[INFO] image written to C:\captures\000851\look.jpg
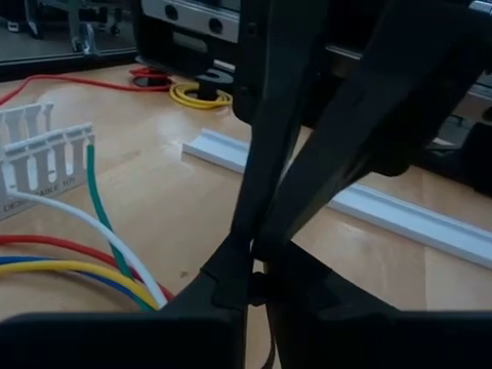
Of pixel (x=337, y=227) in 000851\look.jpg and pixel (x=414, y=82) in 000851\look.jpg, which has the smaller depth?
pixel (x=414, y=82) in 000851\look.jpg
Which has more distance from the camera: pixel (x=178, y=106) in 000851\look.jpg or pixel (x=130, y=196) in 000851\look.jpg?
pixel (x=178, y=106) in 000851\look.jpg
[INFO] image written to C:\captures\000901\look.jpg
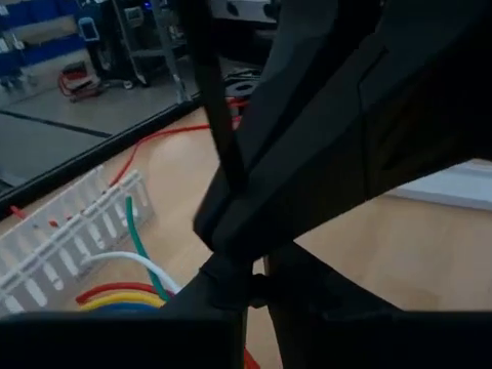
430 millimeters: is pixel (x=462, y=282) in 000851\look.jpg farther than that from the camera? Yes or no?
no
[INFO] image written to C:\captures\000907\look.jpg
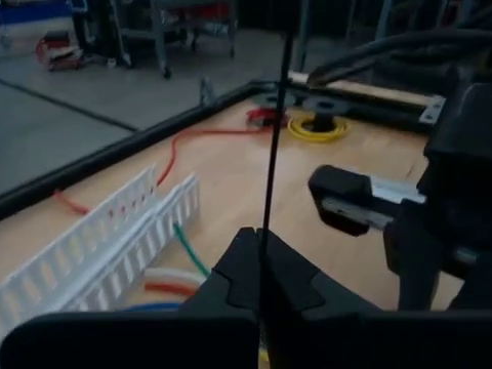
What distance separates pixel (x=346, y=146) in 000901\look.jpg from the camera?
65 millimeters
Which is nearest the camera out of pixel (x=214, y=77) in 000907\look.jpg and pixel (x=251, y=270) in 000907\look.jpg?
pixel (x=251, y=270) in 000907\look.jpg
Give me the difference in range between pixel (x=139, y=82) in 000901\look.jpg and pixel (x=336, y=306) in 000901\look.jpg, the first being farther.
3605 millimeters
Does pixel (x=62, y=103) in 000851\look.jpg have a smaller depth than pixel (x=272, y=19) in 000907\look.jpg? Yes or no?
yes
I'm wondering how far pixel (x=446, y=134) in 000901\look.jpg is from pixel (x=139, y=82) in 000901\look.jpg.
3963 millimeters
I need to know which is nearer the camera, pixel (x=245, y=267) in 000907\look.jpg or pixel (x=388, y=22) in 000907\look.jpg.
pixel (x=245, y=267) in 000907\look.jpg
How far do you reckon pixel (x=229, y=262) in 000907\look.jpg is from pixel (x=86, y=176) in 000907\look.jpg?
355 millimeters
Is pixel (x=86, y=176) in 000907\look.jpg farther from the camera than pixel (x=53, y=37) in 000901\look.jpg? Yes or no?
no
